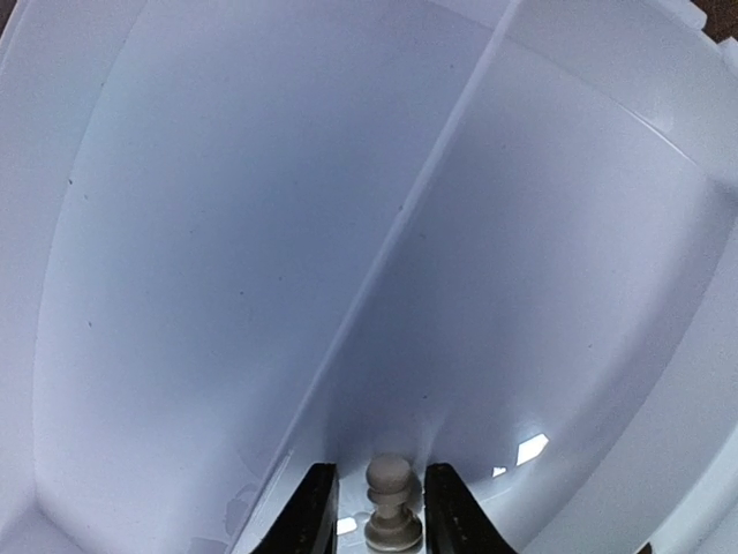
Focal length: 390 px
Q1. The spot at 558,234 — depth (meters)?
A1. 0.082

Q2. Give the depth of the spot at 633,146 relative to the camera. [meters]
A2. 0.076

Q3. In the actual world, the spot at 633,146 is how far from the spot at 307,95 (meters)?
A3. 0.079

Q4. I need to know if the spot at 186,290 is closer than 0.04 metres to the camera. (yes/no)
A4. No

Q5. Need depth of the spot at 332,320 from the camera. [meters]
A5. 0.090

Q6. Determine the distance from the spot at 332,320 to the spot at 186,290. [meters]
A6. 0.040

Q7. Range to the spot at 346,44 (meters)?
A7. 0.081

